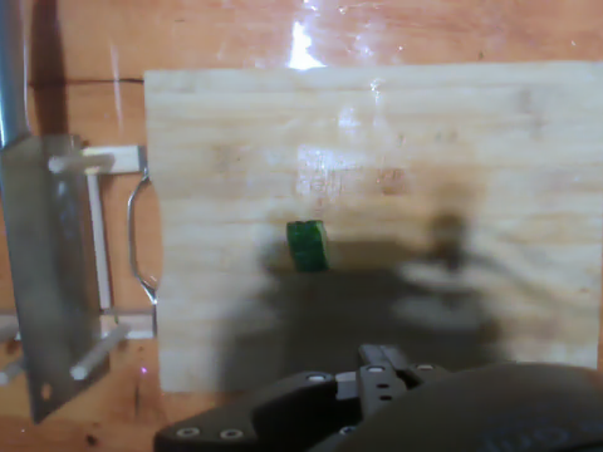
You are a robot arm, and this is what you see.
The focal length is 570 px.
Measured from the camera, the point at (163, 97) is 409 millimetres away.
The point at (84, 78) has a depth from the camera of 423 millimetres.
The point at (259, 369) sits 436 millimetres from the camera.
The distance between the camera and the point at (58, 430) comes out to 457 millimetres.
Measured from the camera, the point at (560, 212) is 420 millimetres away.
